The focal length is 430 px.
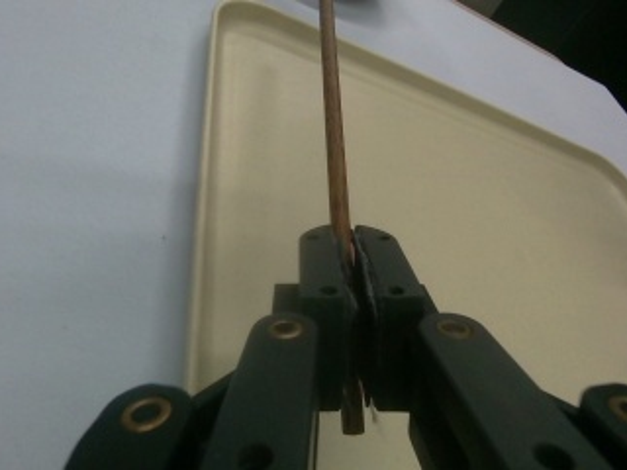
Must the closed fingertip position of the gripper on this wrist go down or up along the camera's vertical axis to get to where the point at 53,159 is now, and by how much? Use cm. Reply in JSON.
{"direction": "up", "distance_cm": 3.4}

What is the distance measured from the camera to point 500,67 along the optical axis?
17.39 inches

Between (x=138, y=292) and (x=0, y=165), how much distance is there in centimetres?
6.2

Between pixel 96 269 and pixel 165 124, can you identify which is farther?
pixel 165 124

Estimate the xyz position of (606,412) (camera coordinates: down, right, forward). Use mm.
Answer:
(24, 39, 57)

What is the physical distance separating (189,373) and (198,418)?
0.06m

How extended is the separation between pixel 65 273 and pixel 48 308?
0.039 ft

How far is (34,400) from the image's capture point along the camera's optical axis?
0.10 m

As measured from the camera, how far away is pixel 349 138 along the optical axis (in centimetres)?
23.2

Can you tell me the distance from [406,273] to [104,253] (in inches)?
3.84

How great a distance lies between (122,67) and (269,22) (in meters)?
0.10

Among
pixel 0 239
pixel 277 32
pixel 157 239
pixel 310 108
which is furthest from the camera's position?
pixel 277 32

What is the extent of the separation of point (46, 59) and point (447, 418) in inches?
7.52

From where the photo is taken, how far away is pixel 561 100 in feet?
1.57

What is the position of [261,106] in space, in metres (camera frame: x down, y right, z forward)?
(-0.063, -0.026, 0.209)

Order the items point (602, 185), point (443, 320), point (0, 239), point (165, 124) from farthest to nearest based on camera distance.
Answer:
point (602, 185)
point (165, 124)
point (0, 239)
point (443, 320)

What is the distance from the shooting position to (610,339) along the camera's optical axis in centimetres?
24.5

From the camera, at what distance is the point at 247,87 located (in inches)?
8.37

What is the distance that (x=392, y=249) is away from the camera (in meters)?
0.10

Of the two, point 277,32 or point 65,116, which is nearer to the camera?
point 65,116

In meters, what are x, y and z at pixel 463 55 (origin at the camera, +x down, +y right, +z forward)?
(-0.171, 0.143, 0.408)

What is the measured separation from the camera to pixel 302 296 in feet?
0.26

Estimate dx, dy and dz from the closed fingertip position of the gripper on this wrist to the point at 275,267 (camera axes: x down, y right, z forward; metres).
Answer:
(0.005, -0.022, 0.047)

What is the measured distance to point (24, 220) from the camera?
0.422ft

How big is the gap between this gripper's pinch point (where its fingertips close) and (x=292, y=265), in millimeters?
54

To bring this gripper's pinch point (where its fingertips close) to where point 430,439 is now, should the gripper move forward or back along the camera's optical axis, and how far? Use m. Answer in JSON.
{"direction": "back", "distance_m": 0.042}
